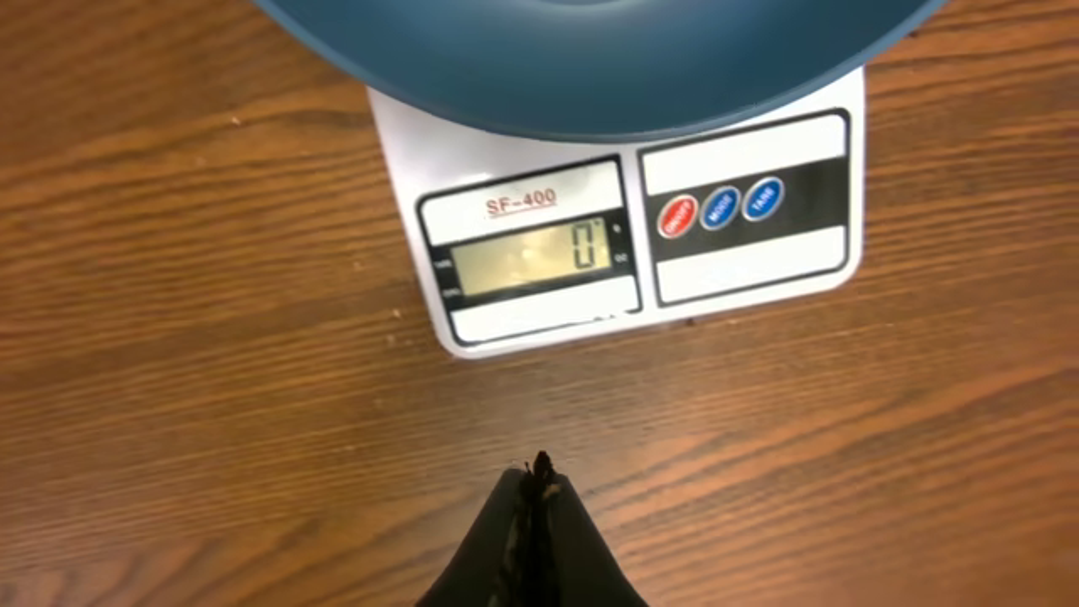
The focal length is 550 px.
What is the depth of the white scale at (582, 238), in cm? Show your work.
Physical size ≈ 15.4 cm
Edge pixels: (404, 225), (862, 205)
Size in the image = √((862 - 404)² + (225 - 205)²) = 458 px
Distance from the camera = focal length × physical size / size in the image = 550 × 15.4 / 458 = 18.5 cm
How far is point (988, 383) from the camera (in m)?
0.219
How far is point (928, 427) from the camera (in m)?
0.224
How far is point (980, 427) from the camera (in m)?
0.224
